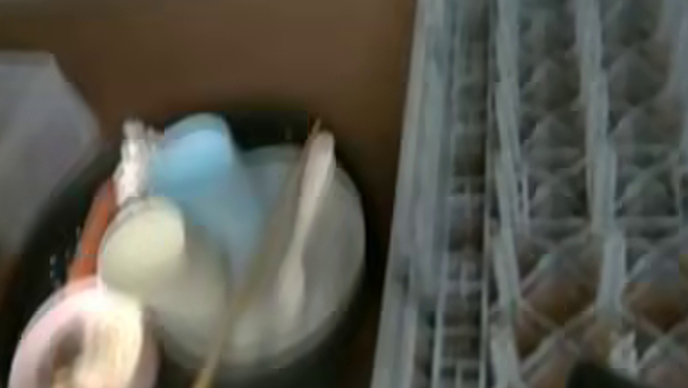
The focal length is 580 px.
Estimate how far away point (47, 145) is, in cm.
60.8
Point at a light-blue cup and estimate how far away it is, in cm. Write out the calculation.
Position in the image: (197, 172)
Edge pixels: (165, 133), (260, 237)
Apparent size = sqrt((260 - 165)^2 + (237 - 133)^2) = 141 px
True size: about 11.6 cm
Depth = focal length * true size / apparent size = 580 * 11.6 / 141 = 47.7 cm
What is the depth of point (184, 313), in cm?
45.1
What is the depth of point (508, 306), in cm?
36.3
